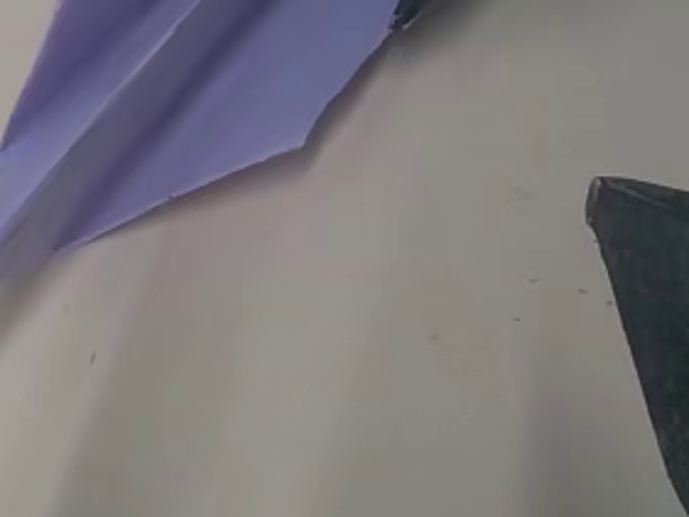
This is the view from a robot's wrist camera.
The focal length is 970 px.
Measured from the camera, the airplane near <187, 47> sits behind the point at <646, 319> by 11.4cm.
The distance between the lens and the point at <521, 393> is 16.5cm.
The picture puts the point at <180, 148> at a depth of 20.5cm.
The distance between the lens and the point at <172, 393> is 17.7cm.
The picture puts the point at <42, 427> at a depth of 17.7cm.
